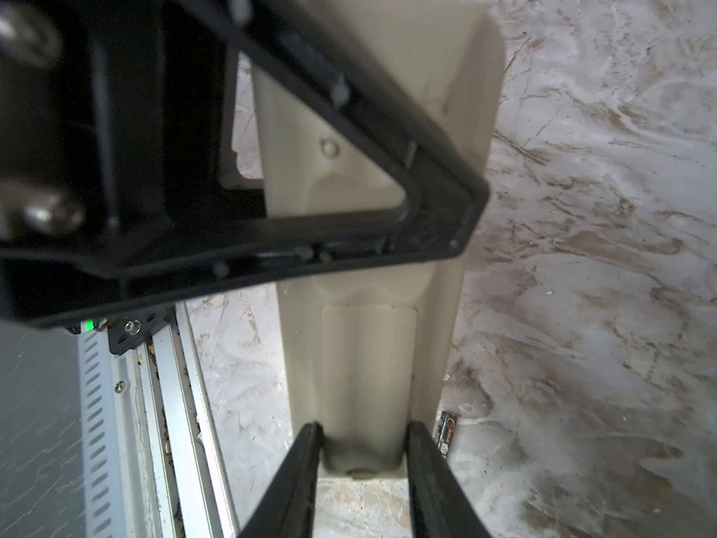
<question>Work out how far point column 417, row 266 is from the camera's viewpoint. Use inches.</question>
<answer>2.6</answer>
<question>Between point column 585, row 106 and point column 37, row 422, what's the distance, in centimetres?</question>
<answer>57.5</answer>
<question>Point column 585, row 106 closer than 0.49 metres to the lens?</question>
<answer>yes</answer>
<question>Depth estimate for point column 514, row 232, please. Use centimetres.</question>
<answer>22.7</answer>
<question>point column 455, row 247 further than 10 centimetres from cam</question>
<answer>no</answer>
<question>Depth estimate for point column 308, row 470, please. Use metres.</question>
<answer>0.077</answer>
